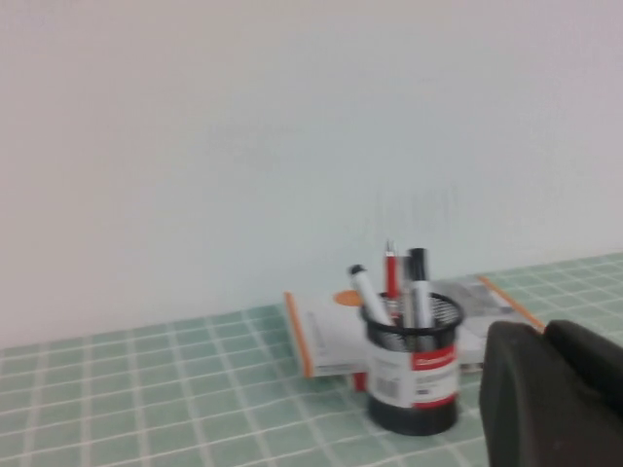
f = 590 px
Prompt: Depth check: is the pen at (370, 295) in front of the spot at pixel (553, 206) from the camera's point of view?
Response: Yes

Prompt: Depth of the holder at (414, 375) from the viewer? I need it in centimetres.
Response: Approximately 49.6 cm

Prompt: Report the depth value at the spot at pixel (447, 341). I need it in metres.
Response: Approximately 0.496 m

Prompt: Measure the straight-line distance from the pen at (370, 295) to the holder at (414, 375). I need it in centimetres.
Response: Approximately 7.7 cm

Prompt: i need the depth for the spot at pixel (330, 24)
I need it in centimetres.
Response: Approximately 69.5 cm

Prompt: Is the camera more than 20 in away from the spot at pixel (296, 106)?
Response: Yes

